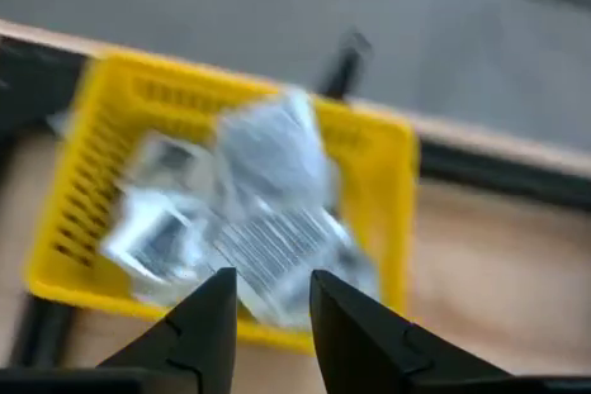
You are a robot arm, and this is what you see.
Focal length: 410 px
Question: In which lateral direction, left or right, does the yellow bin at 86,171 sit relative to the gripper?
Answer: Left.

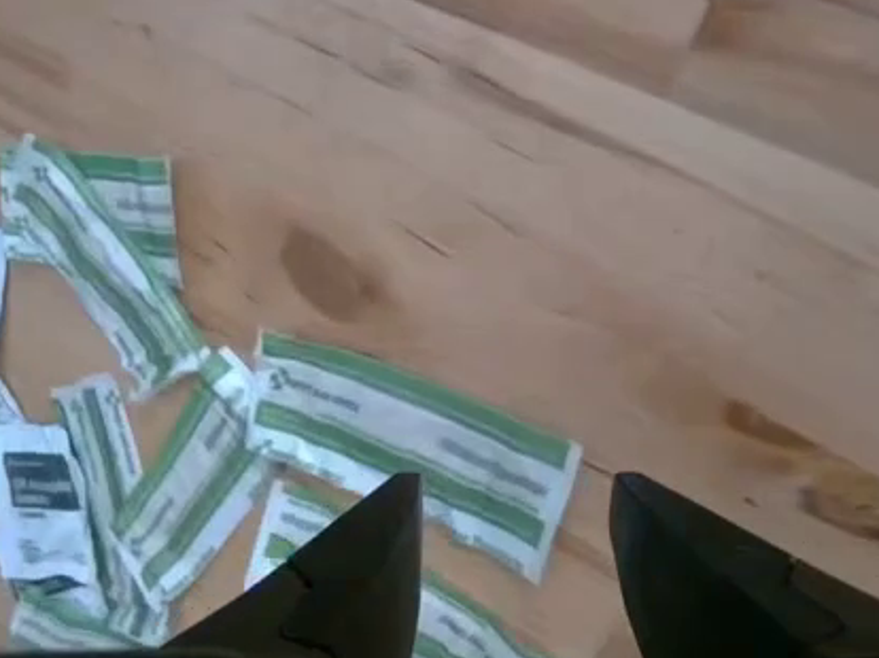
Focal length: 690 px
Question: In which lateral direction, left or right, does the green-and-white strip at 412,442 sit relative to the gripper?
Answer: Left.

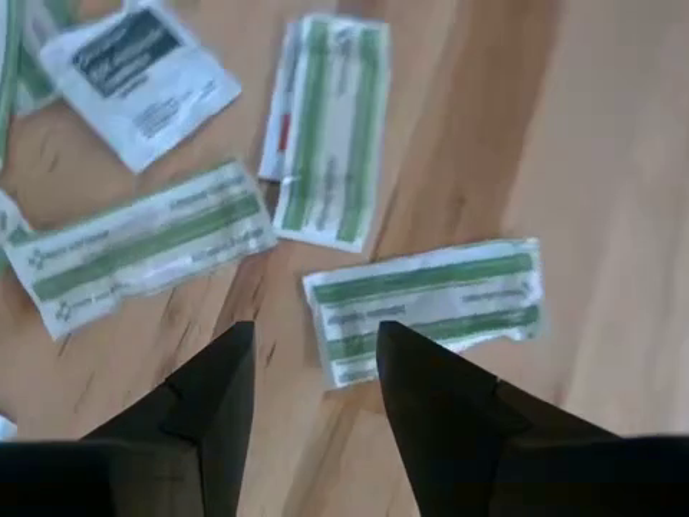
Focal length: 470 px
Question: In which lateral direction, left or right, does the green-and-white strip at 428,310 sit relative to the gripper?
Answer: Right.

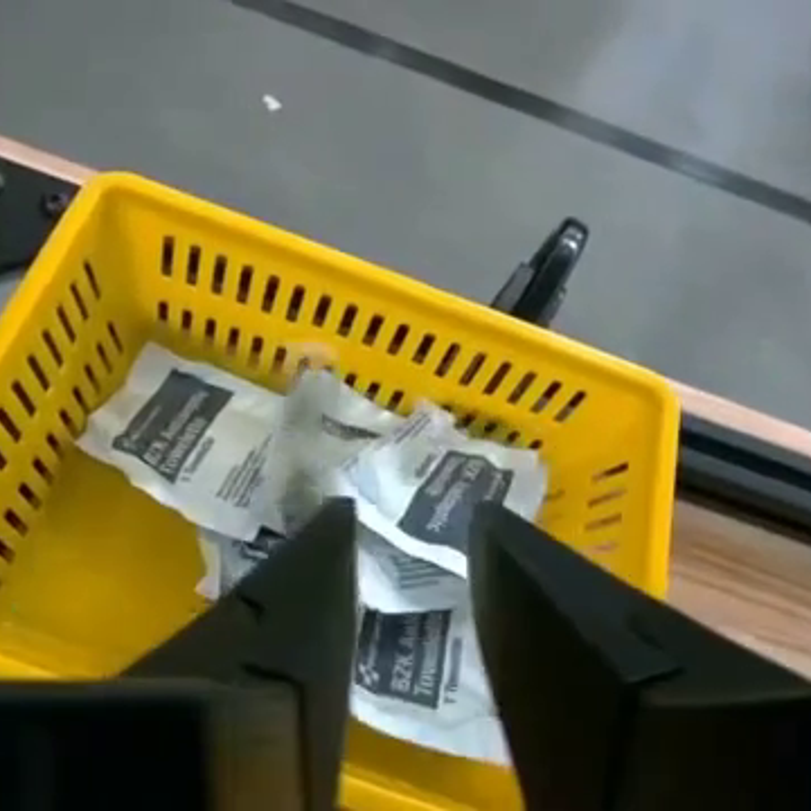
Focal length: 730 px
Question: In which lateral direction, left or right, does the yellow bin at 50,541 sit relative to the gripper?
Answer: Left.

